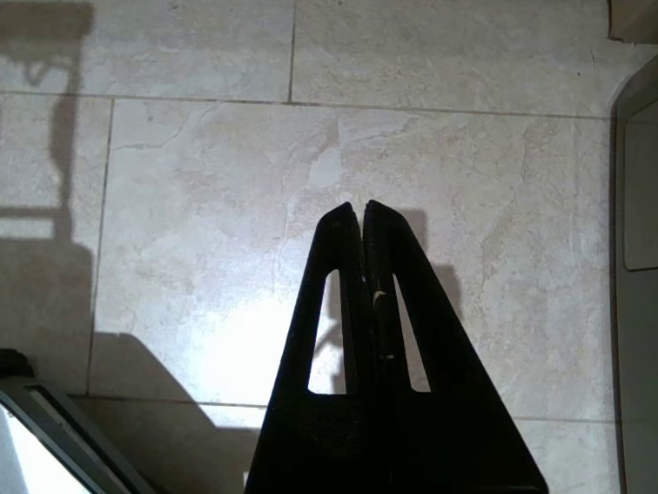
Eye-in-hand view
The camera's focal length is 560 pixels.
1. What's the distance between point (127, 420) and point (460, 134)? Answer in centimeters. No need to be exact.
45 cm
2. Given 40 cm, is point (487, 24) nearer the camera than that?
Nope
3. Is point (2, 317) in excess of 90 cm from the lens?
Nope
